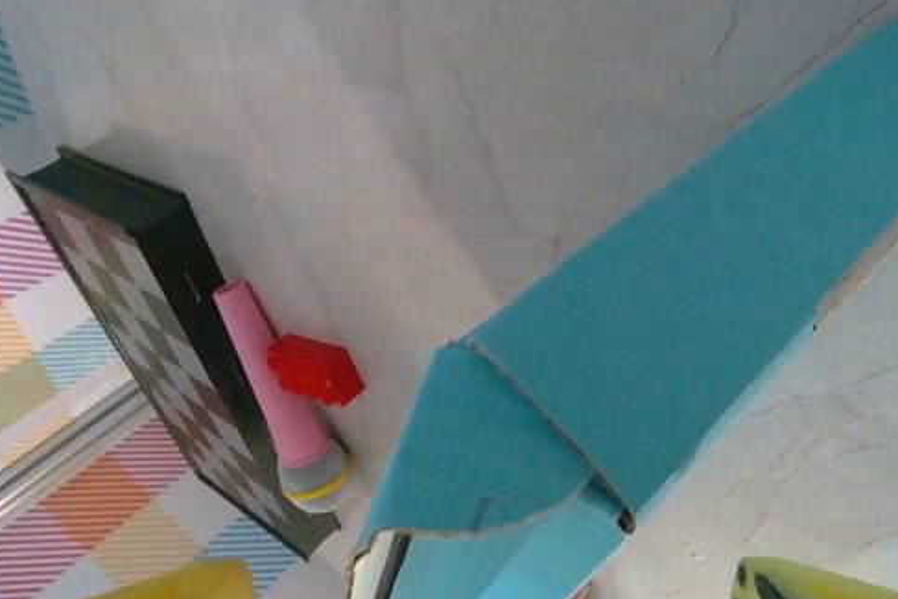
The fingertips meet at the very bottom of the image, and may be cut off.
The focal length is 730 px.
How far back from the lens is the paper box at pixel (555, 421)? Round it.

0.09m or so.

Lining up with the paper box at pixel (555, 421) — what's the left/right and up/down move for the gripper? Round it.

0.01m right and 0.02m up to line up with the paper box at pixel (555, 421).

